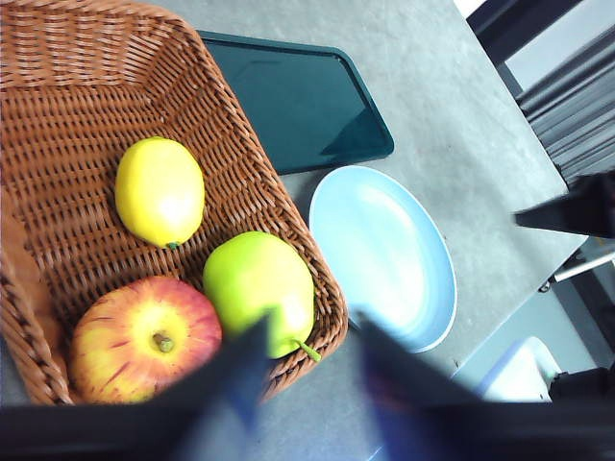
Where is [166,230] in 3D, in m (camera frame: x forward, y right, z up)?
(0.279, -0.094, 0.000)

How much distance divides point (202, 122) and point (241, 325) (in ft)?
0.575

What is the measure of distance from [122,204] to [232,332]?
0.108m

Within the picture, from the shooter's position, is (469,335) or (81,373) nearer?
(81,373)

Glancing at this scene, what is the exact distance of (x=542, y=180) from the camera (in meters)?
0.853

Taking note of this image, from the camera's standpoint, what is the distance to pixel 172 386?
6.6 cm

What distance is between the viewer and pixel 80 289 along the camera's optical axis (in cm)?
27.2

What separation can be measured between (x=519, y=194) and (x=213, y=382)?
0.787 metres

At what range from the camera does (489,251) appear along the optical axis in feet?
2.026

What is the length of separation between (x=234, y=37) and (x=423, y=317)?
36.1 centimetres

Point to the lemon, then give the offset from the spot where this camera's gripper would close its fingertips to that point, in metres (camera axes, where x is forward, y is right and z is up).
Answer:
[160, 190], offset (0.143, -0.097, 0.052)

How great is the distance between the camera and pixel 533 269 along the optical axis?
67.2 centimetres

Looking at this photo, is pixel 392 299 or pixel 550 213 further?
pixel 392 299

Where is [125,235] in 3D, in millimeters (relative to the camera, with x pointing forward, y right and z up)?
(305, -132, -3)

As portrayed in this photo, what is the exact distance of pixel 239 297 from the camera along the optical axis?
0.267 meters

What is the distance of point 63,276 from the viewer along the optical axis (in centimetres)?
26.9

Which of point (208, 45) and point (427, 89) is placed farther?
point (427, 89)

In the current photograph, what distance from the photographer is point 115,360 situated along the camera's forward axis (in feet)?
0.681
